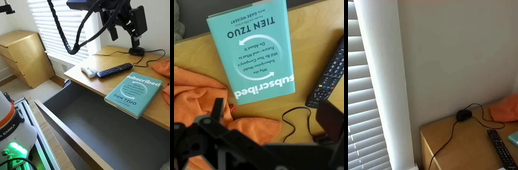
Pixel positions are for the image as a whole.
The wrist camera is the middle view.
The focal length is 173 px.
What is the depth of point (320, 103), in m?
0.154
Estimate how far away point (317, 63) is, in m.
0.439
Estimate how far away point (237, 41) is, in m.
0.377
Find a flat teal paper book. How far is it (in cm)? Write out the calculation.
Location: (255, 53)
Opposite edges: (221, 60), (290, 44)
Apparent size = sqrt((290 - 221)^2 + (60 - 44)^2) = 71 px
Physical size: about 16.0 cm
Distance = focal length * physical size / apparent size = 173 * 16.0 / 71 = 39.0 cm
